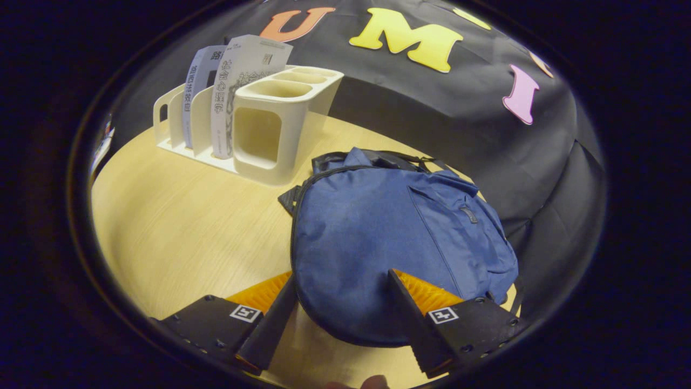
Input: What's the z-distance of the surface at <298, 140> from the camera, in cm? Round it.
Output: about 22 cm
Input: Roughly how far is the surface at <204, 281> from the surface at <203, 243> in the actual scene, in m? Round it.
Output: about 0.06 m
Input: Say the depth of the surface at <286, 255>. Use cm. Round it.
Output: about 20 cm
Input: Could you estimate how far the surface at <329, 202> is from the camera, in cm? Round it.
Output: about 22 cm
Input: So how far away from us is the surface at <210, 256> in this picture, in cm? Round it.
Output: about 16 cm
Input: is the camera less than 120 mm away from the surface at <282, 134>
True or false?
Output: false
